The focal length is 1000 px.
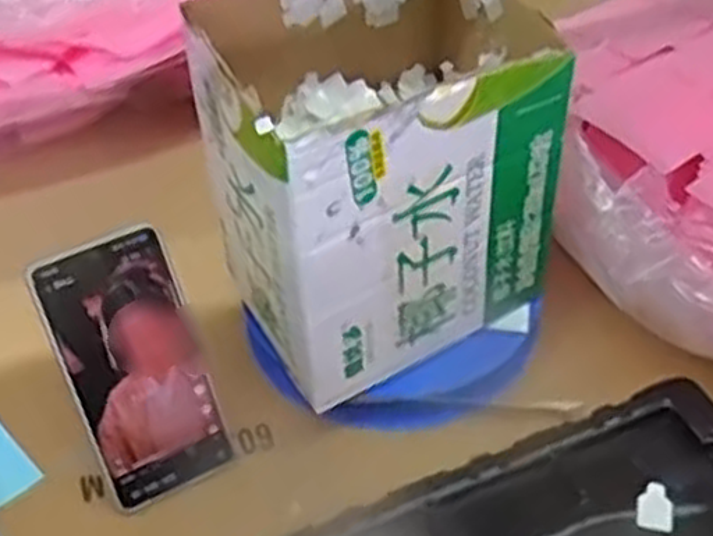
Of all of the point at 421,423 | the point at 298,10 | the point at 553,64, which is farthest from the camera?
the point at 421,423

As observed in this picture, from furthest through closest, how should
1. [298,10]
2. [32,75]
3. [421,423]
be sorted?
[32,75] → [421,423] → [298,10]

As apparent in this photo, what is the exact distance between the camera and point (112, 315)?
1.896ft

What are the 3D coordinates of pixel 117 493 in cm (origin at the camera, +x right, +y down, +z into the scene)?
(-14.2, 13.5, 60.0)

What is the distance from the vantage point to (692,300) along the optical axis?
553 mm

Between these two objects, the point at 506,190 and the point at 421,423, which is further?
the point at 421,423

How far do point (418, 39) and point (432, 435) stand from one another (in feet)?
0.851

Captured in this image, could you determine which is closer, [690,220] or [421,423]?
[690,220]

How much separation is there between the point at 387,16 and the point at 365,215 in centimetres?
17.1

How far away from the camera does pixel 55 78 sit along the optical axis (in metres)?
0.825

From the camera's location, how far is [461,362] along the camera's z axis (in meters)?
0.647

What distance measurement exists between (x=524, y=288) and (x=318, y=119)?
17.4 centimetres

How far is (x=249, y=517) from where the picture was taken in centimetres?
60.6

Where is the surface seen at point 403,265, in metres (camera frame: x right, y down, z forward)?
(0.027, -0.002, 0.572)

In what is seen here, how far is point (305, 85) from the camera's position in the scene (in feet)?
2.053

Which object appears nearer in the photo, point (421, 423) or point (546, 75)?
point (546, 75)

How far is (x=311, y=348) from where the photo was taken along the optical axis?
576mm

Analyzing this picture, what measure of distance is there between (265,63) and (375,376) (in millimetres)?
202

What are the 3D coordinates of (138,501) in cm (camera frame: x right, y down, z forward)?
(-13.0, 14.0, 60.1)

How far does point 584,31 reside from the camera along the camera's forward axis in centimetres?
72.6

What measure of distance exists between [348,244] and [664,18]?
1.141 feet

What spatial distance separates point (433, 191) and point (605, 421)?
0.170 m

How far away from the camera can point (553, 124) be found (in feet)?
1.855
